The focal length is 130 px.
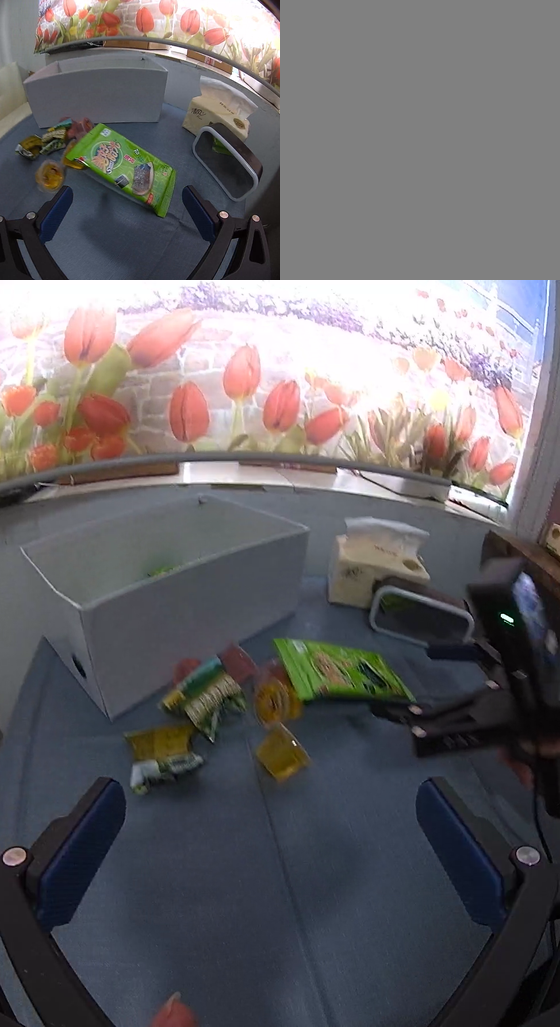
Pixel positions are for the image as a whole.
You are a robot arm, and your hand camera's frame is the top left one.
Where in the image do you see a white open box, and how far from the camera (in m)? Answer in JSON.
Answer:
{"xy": [96, 97], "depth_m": 0.230}

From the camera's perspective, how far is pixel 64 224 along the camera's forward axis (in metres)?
0.124

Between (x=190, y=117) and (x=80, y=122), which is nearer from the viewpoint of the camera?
(x=80, y=122)

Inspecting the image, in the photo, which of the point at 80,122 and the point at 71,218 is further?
the point at 80,122

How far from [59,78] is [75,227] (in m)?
0.238

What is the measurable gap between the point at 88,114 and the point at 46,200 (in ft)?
0.591

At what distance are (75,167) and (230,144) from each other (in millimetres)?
237

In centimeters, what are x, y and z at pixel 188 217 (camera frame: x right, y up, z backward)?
(7.0, -10.4, -15.2)

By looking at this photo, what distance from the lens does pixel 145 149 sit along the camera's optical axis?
0.236 meters

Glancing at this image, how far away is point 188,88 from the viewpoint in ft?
1.302

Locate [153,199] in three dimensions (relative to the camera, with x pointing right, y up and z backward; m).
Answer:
(0.019, -0.075, -0.155)

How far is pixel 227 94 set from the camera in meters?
0.202

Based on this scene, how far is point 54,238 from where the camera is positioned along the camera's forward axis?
0.346ft

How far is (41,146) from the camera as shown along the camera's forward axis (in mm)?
195

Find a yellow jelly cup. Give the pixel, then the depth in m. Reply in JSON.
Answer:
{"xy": [50, 177], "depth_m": 0.145}

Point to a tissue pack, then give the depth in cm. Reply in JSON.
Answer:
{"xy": [219, 114], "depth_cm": 21.5}

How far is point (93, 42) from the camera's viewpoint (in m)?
0.442

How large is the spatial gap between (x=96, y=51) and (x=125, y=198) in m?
0.584

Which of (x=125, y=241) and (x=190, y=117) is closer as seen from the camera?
(x=125, y=241)

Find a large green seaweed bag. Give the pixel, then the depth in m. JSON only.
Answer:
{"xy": [126, 168], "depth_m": 0.168}

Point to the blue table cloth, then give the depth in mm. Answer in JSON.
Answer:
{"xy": [107, 237], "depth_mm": 124}

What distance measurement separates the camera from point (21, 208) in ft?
0.389
